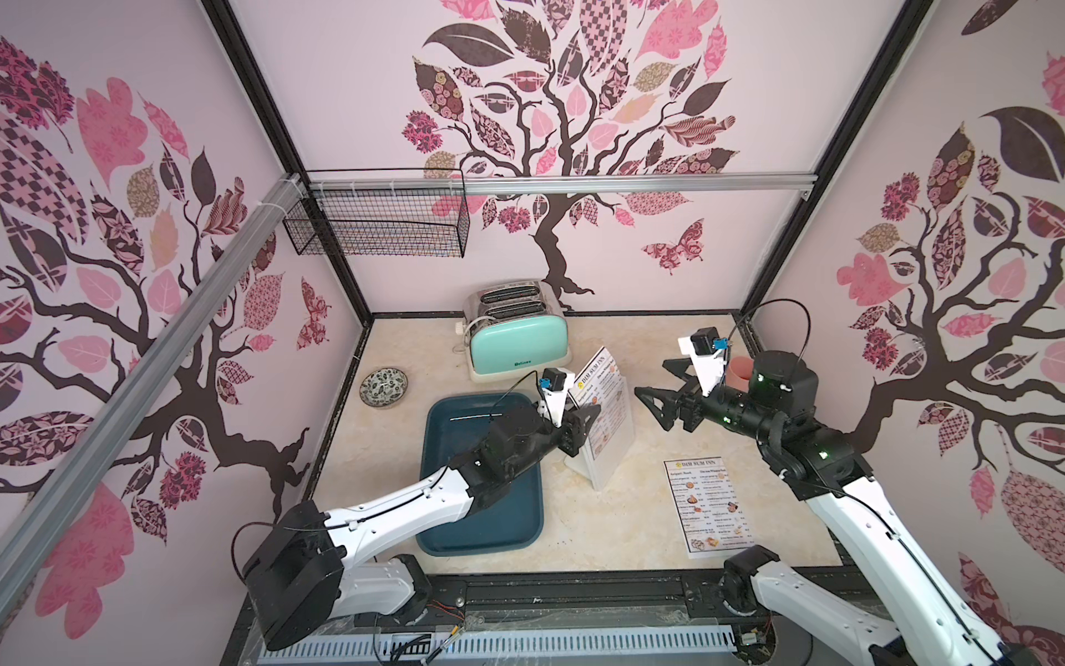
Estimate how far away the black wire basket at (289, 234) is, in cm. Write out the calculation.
Real size ≈ 8.3 cm
Edges: (283, 215), (295, 254)
Size in pixels = sqrt((295 - 283)^2 + (254 - 215)^2) = 41 px
Focal length ≈ 400 px
Depth = focal length * real size / size in pixels = 400 * 8.3 / 41 = 81.0 cm
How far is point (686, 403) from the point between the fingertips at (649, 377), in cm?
10.5
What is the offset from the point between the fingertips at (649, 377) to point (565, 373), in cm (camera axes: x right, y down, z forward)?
-13.9, -0.7, -1.9
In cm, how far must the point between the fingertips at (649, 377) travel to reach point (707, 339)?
14.4
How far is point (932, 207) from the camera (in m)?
0.693
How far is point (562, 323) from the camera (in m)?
0.997
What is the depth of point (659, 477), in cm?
91.0
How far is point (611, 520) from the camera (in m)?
0.855
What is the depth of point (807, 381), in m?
0.466
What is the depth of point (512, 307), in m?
1.003
